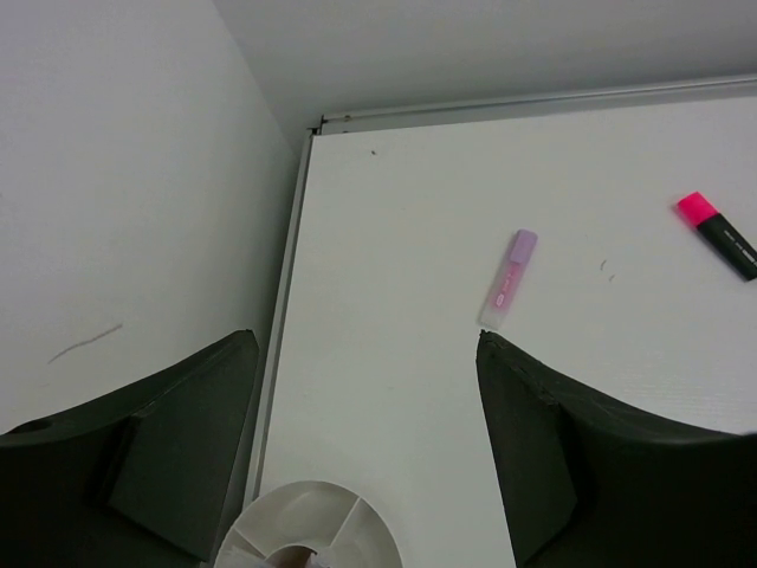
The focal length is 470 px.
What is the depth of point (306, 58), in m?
0.620
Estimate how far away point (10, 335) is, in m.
0.312
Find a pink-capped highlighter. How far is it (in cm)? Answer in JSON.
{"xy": [716, 231], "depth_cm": 46.8}
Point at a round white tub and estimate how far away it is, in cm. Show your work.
Pixel: (310, 527)
Opposite edges: (234, 524), (385, 524)
Apparent span = 385 - 234 = 151 px
Real span ~ 11.7 cm
Distance from the camera = focal length * real span / apparent span = 470 * 11.7 / 151 = 36.4 cm
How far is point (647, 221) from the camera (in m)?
0.501
